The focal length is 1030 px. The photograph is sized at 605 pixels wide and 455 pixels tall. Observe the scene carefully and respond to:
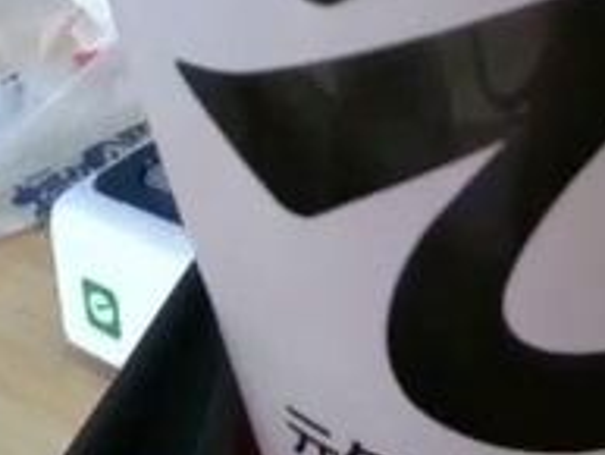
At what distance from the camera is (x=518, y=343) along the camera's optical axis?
0.214ft

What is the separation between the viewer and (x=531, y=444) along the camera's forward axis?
0.070 metres

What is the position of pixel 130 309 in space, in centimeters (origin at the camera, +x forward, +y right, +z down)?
(32.8, -5.1, 2.6)

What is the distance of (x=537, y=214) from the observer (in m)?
0.059

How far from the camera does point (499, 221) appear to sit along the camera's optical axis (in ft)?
0.198

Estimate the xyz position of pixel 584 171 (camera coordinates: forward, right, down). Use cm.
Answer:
(5.7, 1.6, -0.3)

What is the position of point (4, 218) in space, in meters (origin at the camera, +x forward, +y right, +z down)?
(0.443, -0.118, -0.003)

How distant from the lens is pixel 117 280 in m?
0.328

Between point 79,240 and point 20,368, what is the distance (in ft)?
0.187

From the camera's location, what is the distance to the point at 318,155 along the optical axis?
0.207ft

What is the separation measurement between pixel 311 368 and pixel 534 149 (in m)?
0.027

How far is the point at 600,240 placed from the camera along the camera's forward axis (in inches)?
2.35

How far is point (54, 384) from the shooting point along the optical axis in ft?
1.162

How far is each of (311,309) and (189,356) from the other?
0.098 ft

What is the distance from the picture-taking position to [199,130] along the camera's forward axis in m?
0.069
